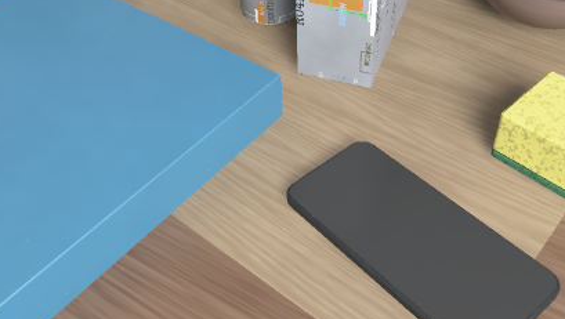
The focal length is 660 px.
The phone near (x=426, y=250) lies at a distance from the box near (x=32, y=142) of about 24.6 cm.
The point at (x=426, y=211) is at a depth of 40.0 cm.
Judging by eye, the phone near (x=426, y=250) is 38.1 cm from the camera.
The distance of the point at (x=426, y=211) from the point at (x=122, y=82) is about 21.8 cm.
The segment joining the point at (x=393, y=189) and the point at (x=300, y=192) has a length of 5.7 cm.
